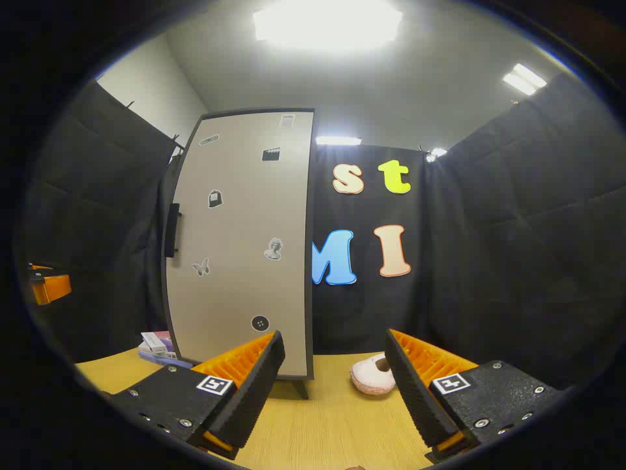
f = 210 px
Judging from the image, how far is the spot at pixel (x=265, y=277) from the spot at pixel (x=445, y=314) in inches? Answer: Best guess: 31.0 in.
I'm checking: the spot at pixel (x=193, y=227) further than 27 in from the camera? Answer: no
Taking depth into account, what's the distance between the spot at pixel (x=359, y=303) and the spot at pixel (x=194, y=105) in inches? Answer: The distance is about 109.6 in.
Which sits further from the lens, the spot at pixel (x=265, y=277) or the spot at pixel (x=359, y=303)? Answer: The spot at pixel (x=359, y=303) is deeper.
Find the depth of the spot at pixel (x=354, y=179). In inches, please. Answer: Approximately 48.0 in.
Let me know how far beyond the spot at pixel (x=445, y=314) the spot at pixel (x=194, y=105) sits along the viewing direction. In inches, please. Answer: Just about 38.6 in.
For this image, determine the depth of the spot at pixel (x=328, y=99). In inches, please. Answer: Somewhere near 74.1 in.
